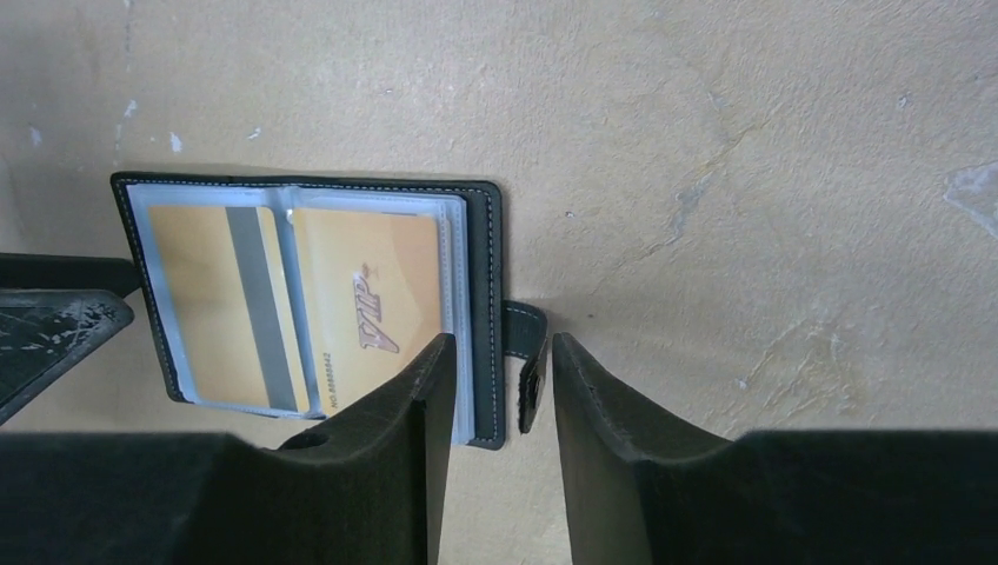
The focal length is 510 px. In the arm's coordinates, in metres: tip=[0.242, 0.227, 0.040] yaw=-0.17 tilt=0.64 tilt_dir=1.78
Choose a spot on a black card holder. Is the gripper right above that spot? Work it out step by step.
Black card holder: pixel (507, 323)
Where the gripper would land: (527, 309)
Error right in the picture ≈ -0.007 m
Error up in the picture ≈ -0.006 m
Picture right, in the arm's axes = (cos(yaw), sin(yaw)) = (cos(-0.17), sin(-0.17)) = (0.986, -0.169)
Picture up, in the arm's axes = (-sin(yaw), cos(yaw)) = (0.169, 0.986)
Move = error right × picture right + error up × picture up = -0.007 × (0.986, -0.169) + (-0.006) × (0.169, 0.986) = (-0.008, -0.005) m
New position = tip + move = (0.242, 0.227) + (-0.008, -0.005) = (0.234, 0.222) m
Distance to move = √((-0.008)² + (-0.005)²) = 0.009 m
Lined up (within 0.02 m)? 0.009 < 0.02, so yes
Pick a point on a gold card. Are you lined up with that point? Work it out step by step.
Gold card: pixel (368, 252)
Where the gripper would land: (527, 309)
Error right in the picture ≈ -0.054 m
Error up in the picture ≈ 0.018 m
Picture right, in the arm's axes = (cos(yaw), sin(yaw)) = (cos(-0.17), sin(-0.17)) = (0.986, -0.169)
Picture up, in the arm's axes = (-sin(yaw), cos(yaw)) = (0.169, 0.986)
Move = error right × picture right + error up × picture up = -0.054 × (0.986, -0.169) + 0.018 × (0.169, 0.986) = (-0.050, 0.027) m
New position = tip + move = (0.242, 0.227) + (-0.050, 0.027) = (0.192, 0.254) m
Distance to move = √((-0.050)² + 0.027²) = 0.057 m
Lined up (within 0.02 m)? 0.057 ≥ 0.02, so no
